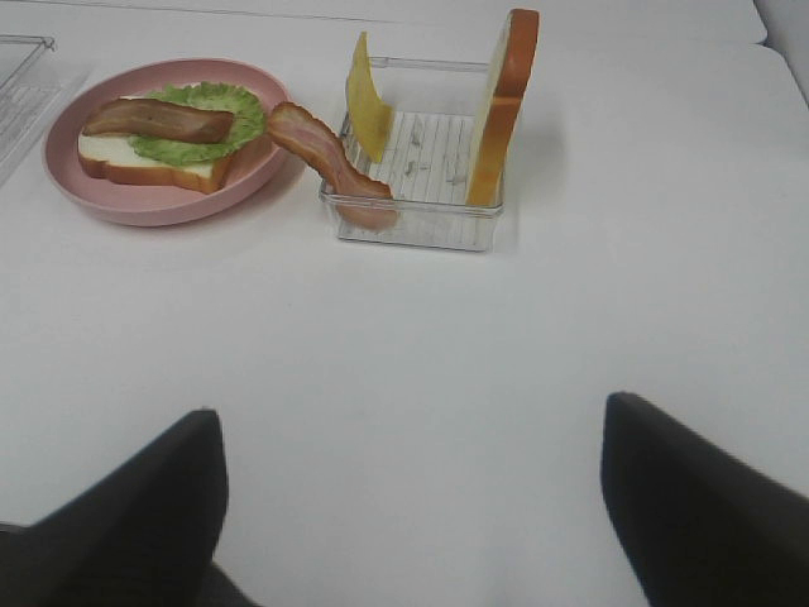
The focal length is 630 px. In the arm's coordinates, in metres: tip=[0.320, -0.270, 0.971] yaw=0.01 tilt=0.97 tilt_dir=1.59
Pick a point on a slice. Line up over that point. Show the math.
Slice: at (512, 60)
Going straight down, the gripper lands: below the image
Gap right in the image ≈ 0.077 m
Gap up in the image ≈ 0.320 m
Image right, in the arm's axes = (cos(yaw), sin(yaw)) = (cos(0.01), sin(0.01)) = (1.000, 0.010)
Image up, in the arm's axes = (-sin(yaw), cos(yaw)) = (-0.010, 1.000)
Move = gap right × image right + gap up × image up = 0.077 × (1.000, 0.010) + 0.320 × (-0.010, 1.000) = (0.074, 0.321) m
Target = tip + move = (0.320, -0.270) + (0.074, 0.321) = (0.394, 0.051) m
Distance to move = √(0.074² + 0.321²) = 0.329 m
Lined up before the move (within 0.02 m)? 0.329 ≥ 0.02, so no
